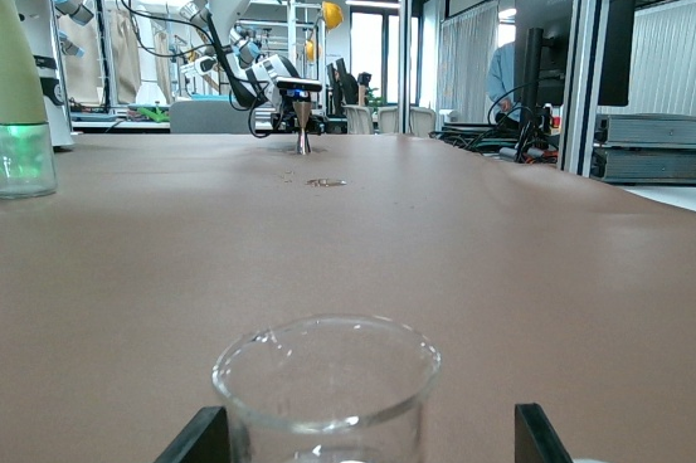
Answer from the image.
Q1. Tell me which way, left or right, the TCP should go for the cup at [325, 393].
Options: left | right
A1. left

